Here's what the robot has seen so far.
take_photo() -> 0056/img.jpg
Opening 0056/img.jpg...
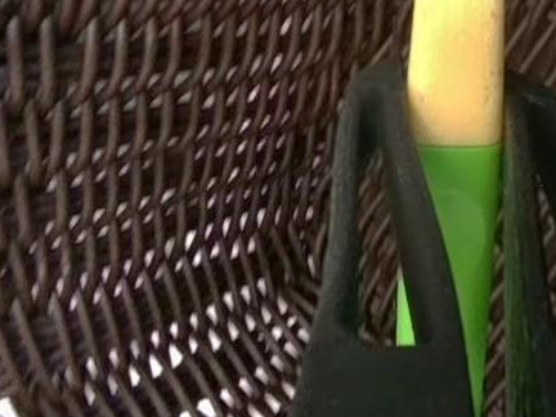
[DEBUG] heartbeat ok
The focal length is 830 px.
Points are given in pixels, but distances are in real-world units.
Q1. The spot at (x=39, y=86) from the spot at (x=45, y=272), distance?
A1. Around 0.054 m

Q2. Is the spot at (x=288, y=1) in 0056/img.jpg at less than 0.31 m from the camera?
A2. Yes

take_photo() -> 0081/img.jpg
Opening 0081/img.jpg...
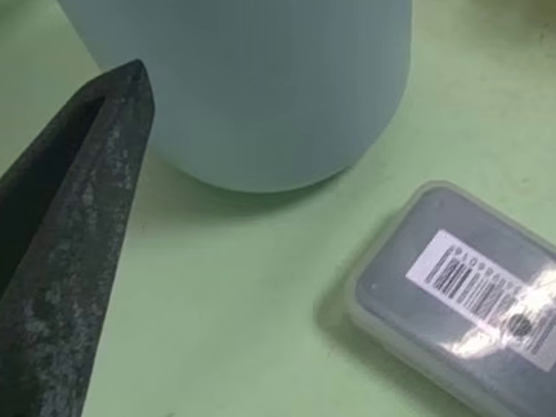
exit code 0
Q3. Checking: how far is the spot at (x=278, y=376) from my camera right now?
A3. Around 0.182 m

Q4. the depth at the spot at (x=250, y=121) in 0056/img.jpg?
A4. Around 0.208 m

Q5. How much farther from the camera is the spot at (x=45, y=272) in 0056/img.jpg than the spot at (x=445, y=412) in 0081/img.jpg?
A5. 0.030 m

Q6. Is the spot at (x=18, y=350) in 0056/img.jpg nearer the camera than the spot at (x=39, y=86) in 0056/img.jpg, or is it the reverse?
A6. The spot at (x=39, y=86) in 0056/img.jpg

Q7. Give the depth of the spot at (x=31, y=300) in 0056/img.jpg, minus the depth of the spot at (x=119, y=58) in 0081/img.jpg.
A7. 0.057 m

